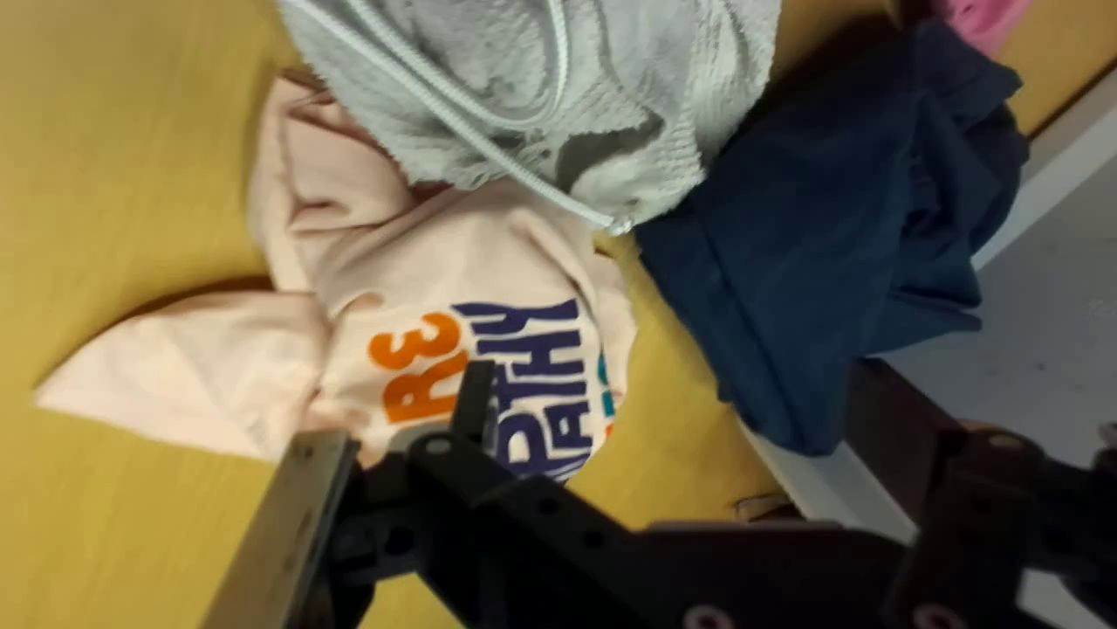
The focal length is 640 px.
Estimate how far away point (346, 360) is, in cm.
27.7
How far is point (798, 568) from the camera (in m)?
0.09
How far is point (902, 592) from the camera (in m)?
0.07
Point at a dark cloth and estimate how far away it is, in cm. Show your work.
Position in the image: (808, 254)
Endpoints: (707, 358), (1006, 108)
Size in pixels = sqrt((1006 - 707)^2 + (358 - 108)^2) = 390 px
Real size ≈ 20.0 cm
Depth = focal length * real size / size in pixels = 640 * 20.0 / 390 = 32.8 cm
